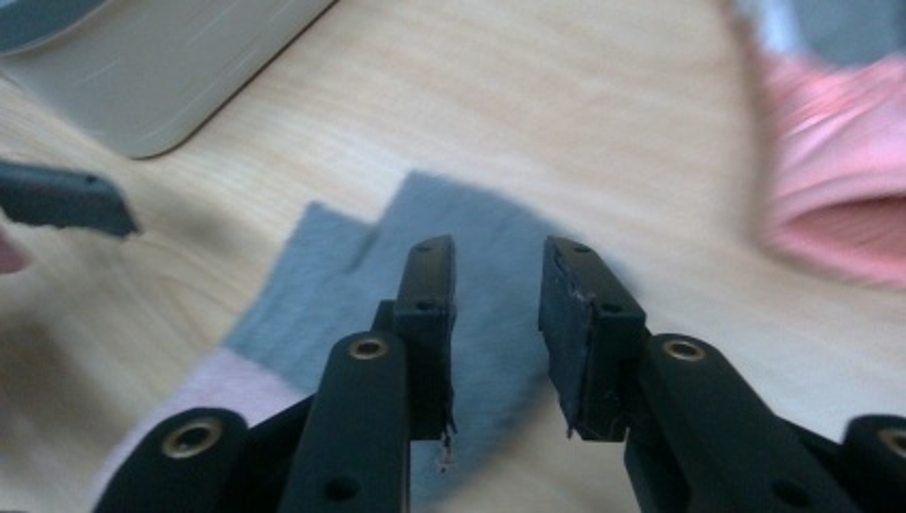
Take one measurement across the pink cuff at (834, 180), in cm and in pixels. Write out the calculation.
Physical size ≈ 7.1 cm
Endpoints: (834, 69), (834, 270)
Size in pixels = 270 - 69 = 201 px
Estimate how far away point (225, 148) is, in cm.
24.4
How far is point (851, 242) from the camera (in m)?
0.14
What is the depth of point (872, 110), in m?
0.14
